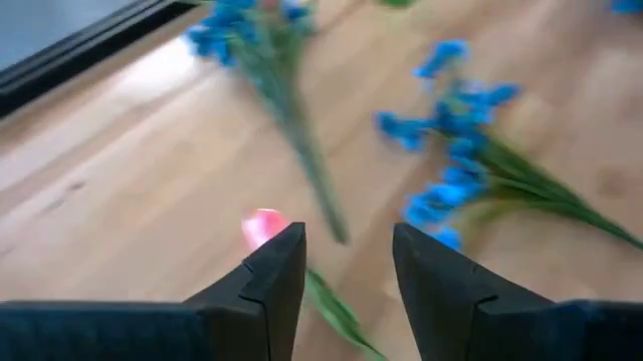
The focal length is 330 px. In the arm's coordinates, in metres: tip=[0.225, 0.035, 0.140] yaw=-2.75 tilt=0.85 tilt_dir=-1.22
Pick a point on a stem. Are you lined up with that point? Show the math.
Stem: at (337, 311)
Going straight down, the gripper lands at: (328, 307)
Gap right in the picture ≈ 0.007 m
Gap up in the picture ≈ -0.003 m
Picture right, in the arm's axes = (cos(yaw), sin(yaw)) = (cos(-2.75), sin(-2.75)) = (-0.924, -0.382)
Picture up, in the arm's axes = (-sin(yaw), cos(yaw)) = (0.382, -0.924)
Move = gap right * picture right + gap up * picture up = 0.007 * (-0.924, -0.382) + (-0.003) * (0.382, -0.924) = (-0.008, 0.000) m
New position = tip + move = (0.225, 0.035) + (-0.008, 0.000) = (0.217, 0.035) m
Distance to move = sqrt((-0.008)^2 + 0.000^2) = 0.008 m
Lined up (within 0.02 m)? 0.008 < 0.02, so yes
